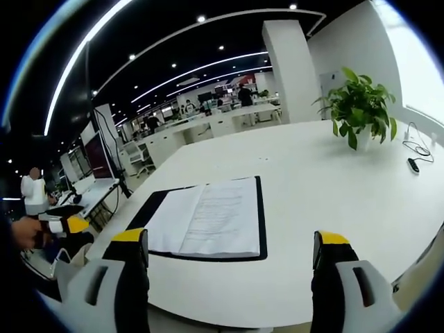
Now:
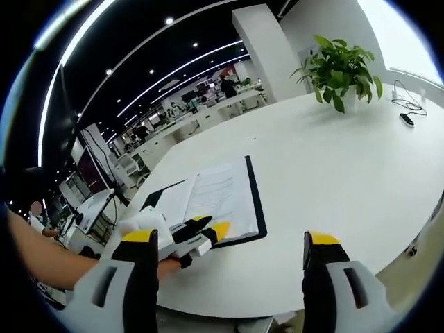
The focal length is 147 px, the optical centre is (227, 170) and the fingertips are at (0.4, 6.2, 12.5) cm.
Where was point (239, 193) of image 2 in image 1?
[246, 212]
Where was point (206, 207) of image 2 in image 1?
[212, 220]
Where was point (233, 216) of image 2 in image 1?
[237, 234]
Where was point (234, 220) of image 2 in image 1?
[238, 237]
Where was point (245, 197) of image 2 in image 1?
[251, 217]
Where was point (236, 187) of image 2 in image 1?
[244, 206]
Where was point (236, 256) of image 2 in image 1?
[235, 272]
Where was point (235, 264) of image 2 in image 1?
[234, 279]
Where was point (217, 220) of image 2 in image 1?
[221, 235]
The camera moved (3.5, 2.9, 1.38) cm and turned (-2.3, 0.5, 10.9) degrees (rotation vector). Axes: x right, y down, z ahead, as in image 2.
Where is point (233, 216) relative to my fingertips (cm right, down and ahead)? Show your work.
Same point in image 1: (237, 234)
Lens distortion: too large to triangulate
Depth by eye ~ 29.6 cm
Right of the camera ~ 1.2 cm
Down from the camera ~ 9.7 cm
Offset = (right, down, depth) - fingertips = (1.2, 9.7, 29.6) - (0.4, 6.2, 12.5) = (0.8, 3.5, 17.1) cm
If I closed now, would that point be between the fingertips? no
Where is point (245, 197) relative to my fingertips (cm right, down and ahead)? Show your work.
Same point in image 1: (251, 217)
Lens distortion: too large to triangulate
Depth by eye ~ 33.3 cm
Right of the camera = (x - centre x) * depth / focal length = (245 - 227) * 33.3 / 147 = 4.1 cm
Down from the camera = (y - centre y) * depth / focal length = (197 - 170) * 33.3 / 147 = 6.1 cm
Offset = (right, down, depth) - fingertips = (4.1, 6.1, 33.3) - (0.4, 6.2, 12.5) = (3.7, -0.1, 20.8) cm
If I closed now, would that point be between the fingertips? no
